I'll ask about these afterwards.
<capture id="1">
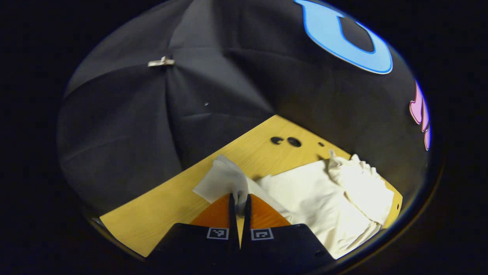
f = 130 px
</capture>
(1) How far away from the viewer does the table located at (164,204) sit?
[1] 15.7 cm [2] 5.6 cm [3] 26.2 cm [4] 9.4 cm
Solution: 1
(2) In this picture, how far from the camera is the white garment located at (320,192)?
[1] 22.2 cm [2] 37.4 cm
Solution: 1
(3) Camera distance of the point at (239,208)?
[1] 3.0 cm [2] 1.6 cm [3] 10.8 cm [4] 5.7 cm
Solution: 3
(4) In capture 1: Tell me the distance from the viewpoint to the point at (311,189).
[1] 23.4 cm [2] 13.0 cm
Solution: 1
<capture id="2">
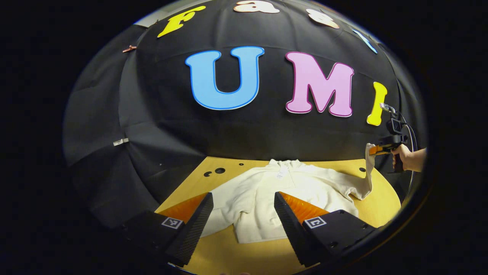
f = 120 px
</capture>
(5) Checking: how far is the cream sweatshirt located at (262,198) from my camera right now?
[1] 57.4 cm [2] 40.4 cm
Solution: 2
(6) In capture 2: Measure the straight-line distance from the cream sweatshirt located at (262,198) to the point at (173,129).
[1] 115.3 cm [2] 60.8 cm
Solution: 2
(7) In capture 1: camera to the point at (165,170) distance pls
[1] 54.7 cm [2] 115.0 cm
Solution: 1
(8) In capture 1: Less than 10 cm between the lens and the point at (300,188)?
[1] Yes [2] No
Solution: 2
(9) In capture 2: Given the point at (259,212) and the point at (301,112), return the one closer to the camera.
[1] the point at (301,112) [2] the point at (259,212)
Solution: 2
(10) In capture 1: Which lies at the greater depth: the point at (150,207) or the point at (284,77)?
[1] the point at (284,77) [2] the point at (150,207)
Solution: 1
